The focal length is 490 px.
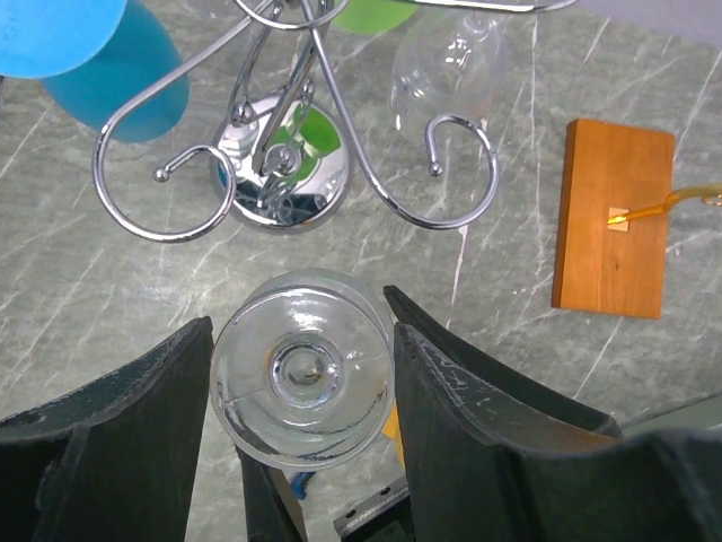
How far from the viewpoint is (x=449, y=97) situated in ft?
1.032

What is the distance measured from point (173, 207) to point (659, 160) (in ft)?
1.778

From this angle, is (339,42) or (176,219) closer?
(176,219)

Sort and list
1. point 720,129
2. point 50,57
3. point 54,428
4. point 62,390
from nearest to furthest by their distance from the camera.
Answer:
1. point 54,428
2. point 50,57
3. point 62,390
4. point 720,129

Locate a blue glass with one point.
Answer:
(120,79)

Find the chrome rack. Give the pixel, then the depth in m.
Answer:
(283, 186), 0.498 m

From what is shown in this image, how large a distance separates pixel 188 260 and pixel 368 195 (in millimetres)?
202

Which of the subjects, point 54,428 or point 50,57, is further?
point 50,57

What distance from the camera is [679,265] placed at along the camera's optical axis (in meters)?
0.596

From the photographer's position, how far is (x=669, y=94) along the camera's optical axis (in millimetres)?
603

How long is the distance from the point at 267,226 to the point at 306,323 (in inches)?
14.28

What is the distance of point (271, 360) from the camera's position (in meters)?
0.146

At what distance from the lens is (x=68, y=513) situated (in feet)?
0.196

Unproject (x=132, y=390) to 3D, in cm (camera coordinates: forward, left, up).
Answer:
(8.7, 4.2, -2.2)

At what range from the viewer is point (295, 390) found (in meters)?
0.146

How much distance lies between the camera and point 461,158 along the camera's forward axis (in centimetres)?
55.2

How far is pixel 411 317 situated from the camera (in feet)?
0.747

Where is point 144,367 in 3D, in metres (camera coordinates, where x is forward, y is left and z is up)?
(0.099, 0.046, -0.020)

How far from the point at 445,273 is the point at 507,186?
0.123m
